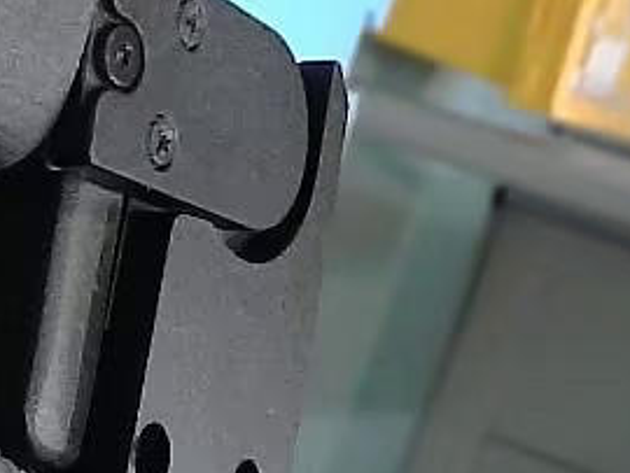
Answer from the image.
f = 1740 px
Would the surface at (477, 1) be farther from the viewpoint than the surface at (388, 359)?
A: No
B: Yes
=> A
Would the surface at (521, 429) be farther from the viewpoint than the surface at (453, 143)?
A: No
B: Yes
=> B
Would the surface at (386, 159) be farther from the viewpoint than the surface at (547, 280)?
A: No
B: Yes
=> A
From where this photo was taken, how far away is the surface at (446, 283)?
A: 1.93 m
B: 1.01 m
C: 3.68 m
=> A
